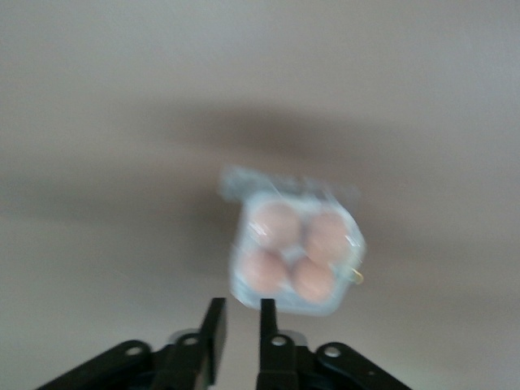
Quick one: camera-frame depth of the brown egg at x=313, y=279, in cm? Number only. 29.0
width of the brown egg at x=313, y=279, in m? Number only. 0.042
